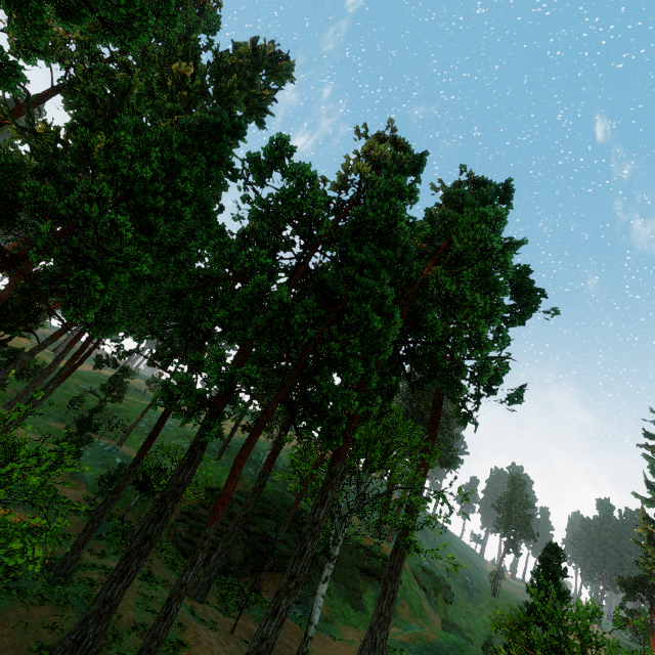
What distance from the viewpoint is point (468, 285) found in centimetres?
2706

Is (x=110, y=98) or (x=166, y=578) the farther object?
(x=110, y=98)

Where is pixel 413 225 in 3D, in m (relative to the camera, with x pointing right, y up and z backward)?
(5.97, 7.03, -22.61)

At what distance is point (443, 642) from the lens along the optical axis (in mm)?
29875

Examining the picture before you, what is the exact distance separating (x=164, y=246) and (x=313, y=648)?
31.5 metres

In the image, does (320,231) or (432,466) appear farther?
(432,466)

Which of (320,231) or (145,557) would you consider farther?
(320,231)

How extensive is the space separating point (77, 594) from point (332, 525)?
14406 mm

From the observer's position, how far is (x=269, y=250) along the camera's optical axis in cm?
2306

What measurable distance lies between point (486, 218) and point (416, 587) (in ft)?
151

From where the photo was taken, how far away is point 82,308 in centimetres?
1181

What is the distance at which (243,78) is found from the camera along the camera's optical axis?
48.9 meters

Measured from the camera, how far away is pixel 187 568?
11156 millimetres

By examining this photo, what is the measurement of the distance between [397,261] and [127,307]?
15.3 m

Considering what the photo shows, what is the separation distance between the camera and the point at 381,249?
2045 centimetres

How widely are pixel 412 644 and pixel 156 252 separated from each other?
38.5m

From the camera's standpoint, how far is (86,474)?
31.7 m

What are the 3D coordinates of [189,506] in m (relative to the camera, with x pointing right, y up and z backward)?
(-13.74, -17.82, -32.69)

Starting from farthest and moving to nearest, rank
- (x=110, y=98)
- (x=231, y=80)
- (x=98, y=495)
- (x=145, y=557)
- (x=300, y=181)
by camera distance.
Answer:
1. (x=231, y=80)
2. (x=110, y=98)
3. (x=98, y=495)
4. (x=300, y=181)
5. (x=145, y=557)

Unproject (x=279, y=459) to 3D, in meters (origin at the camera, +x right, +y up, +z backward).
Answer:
(-9.50, -26.25, -65.38)

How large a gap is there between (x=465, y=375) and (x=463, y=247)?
961cm

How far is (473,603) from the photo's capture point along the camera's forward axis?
62.0 m

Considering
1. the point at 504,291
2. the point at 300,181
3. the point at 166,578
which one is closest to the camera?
the point at 300,181
